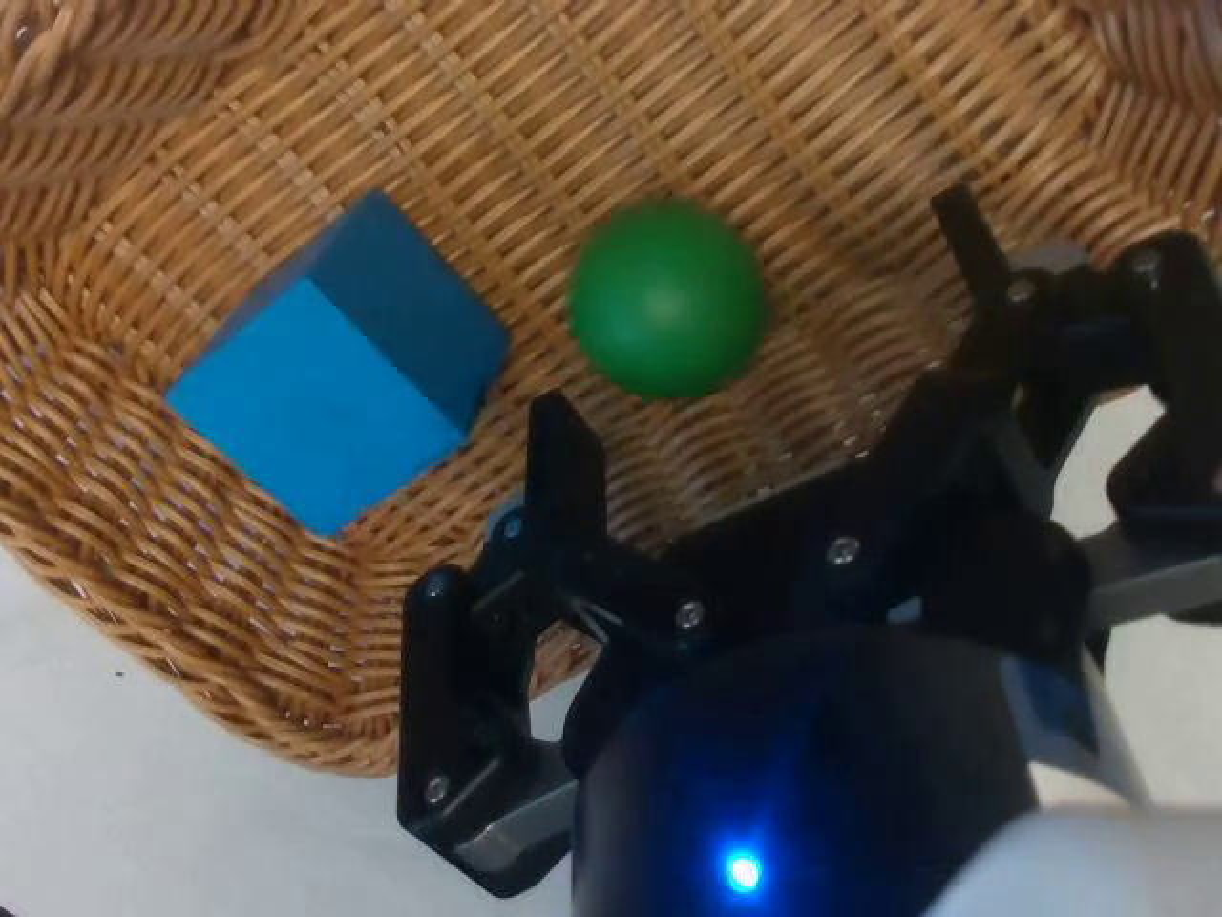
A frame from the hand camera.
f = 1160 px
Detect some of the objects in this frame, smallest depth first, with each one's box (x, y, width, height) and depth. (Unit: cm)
- blue cube: [168, 193, 340, 342], 24.5 cm
- green ball: [569, 199, 199, 198], 24.9 cm
- brown wicker basket: [0, 0, 1222, 774], 28.3 cm

